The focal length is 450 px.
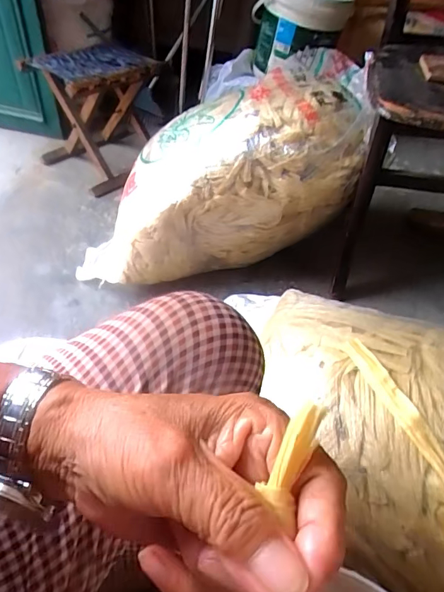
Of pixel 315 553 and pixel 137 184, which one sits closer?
pixel 315 553

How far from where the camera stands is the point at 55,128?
142.9cm

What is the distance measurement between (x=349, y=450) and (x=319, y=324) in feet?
0.663

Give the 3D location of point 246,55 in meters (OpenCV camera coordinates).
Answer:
(0.088, -0.848, 1.587)

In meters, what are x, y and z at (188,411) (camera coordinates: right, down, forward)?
(-0.013, 0.046, 0.179)

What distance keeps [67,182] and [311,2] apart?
97.3 cm

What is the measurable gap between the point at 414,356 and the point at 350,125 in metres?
0.469

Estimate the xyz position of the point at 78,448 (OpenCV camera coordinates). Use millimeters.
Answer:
(-57, 60, 178)

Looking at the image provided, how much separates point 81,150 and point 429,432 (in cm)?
126.2

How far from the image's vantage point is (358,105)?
2.832 ft

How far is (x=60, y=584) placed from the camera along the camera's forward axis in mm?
267

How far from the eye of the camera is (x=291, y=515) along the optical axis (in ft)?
0.511

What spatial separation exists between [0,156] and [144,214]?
32.12 inches

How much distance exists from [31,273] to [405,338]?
794mm

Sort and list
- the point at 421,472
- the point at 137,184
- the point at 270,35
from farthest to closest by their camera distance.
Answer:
the point at 270,35 > the point at 137,184 > the point at 421,472

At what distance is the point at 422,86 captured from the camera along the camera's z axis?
30.00 inches

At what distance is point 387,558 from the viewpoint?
1.497 feet

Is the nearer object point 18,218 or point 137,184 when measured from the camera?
point 137,184

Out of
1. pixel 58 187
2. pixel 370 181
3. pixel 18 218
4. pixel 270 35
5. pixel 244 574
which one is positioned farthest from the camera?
pixel 270 35

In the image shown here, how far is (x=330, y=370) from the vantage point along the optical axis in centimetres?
55.5

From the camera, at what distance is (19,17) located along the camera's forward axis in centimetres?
122.1

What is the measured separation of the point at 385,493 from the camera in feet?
1.515

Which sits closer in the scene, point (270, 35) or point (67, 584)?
point (67, 584)
